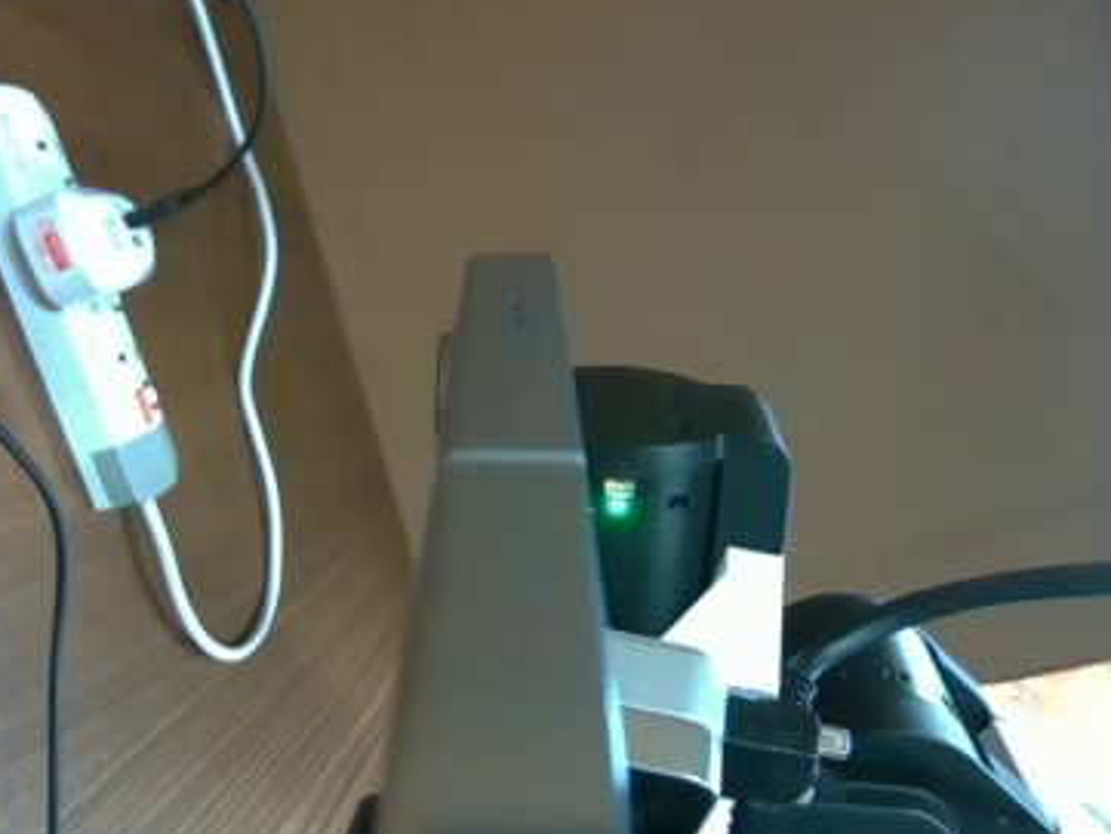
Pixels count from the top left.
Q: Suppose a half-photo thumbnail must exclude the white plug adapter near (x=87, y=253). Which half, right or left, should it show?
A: right
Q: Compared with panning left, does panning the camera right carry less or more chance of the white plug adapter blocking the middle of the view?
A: less
